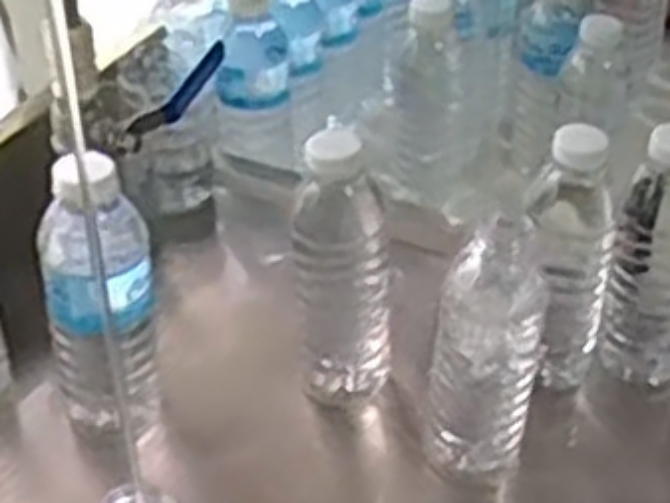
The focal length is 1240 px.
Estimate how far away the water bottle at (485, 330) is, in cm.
69.8
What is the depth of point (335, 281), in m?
0.708
